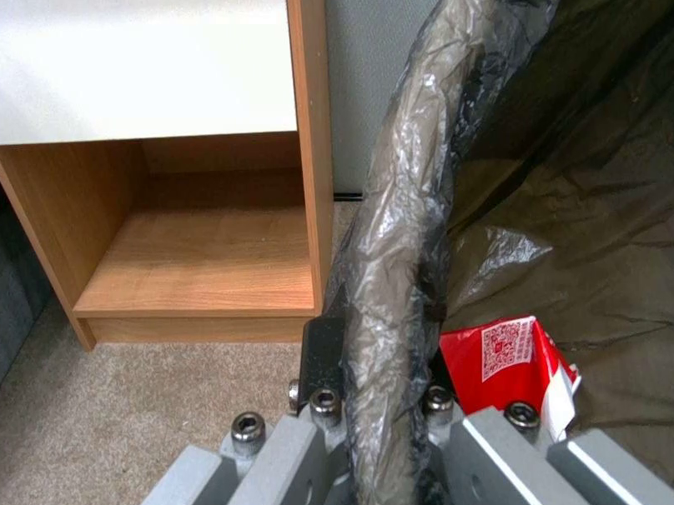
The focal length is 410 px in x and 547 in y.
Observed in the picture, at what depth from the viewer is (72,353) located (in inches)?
21.93

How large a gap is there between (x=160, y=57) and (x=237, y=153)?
0.956ft

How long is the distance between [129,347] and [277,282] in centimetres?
22.2

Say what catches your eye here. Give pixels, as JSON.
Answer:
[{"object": "red wrapper", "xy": [505, 362]}]

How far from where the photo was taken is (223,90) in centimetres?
41.4

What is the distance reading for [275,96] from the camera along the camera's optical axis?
1.356ft

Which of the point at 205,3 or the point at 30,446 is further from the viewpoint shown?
the point at 30,446

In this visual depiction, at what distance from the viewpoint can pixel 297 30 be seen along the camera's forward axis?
37.7 cm

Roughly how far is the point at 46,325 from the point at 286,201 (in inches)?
15.02

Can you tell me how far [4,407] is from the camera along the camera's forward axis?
50.9 cm

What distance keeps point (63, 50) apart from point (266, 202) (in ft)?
0.999

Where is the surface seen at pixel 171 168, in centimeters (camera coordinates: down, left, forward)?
(-10.9, 28.5, 70.2)

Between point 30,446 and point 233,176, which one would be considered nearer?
point 30,446

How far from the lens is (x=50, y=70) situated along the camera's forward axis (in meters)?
0.406

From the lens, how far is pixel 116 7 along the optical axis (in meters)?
0.374

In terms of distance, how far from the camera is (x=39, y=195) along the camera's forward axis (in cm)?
49.2

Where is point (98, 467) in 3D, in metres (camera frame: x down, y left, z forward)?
(0.187, 0.275, 0.458)

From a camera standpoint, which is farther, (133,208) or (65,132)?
(133,208)
